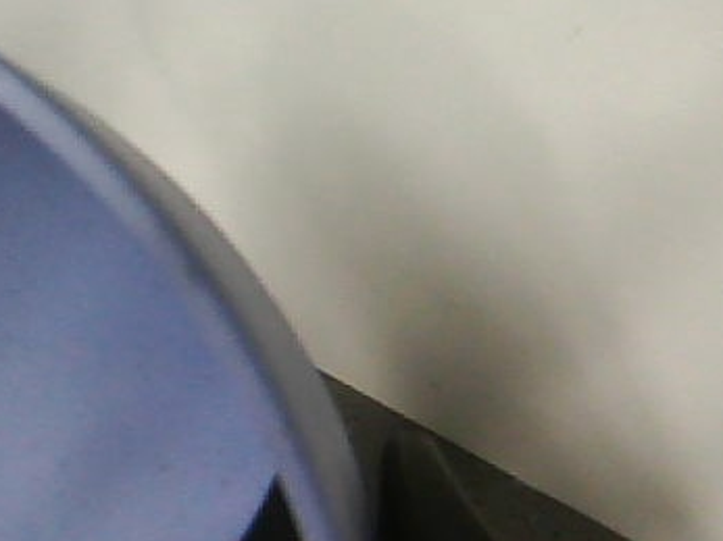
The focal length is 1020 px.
Between the spot at pixel (213, 265) and the spot at pixel (540, 75), the greater distance from the camera belongs to the spot at pixel (540, 75).
Along the camera's viewing axis, the spot at pixel (586, 246) is 319 millimetres out.
The z-distance from the camera to the spot at pixel (307, 483) is 101 millimetres.
The spot at pixel (653, 388) lies at roughly 337 millimetres from the camera.
The image puts the spot at pixel (669, 175) at a depth of 287 millimetres.
The image puts the spot at pixel (326, 261) at a depth of 398 millimetres.
The distance from the spot at pixel (213, 265) to the spot at pixel (307, 483) is 42 millimetres.
Taking depth into account, the spot at pixel (540, 75) and the spot at pixel (669, 175) are 46 millimetres apart.
